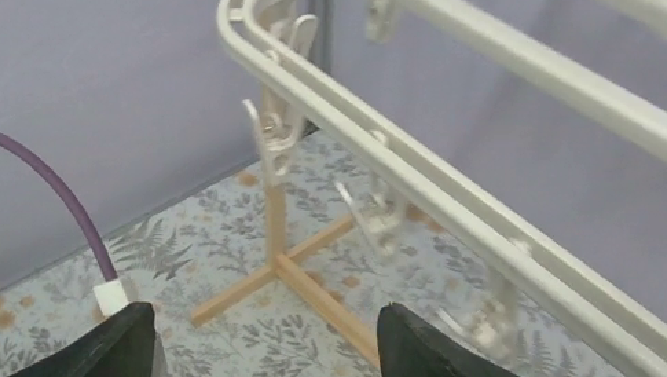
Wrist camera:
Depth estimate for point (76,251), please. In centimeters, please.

81.3 cm

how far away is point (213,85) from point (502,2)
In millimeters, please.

411 mm

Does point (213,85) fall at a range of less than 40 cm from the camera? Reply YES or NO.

NO

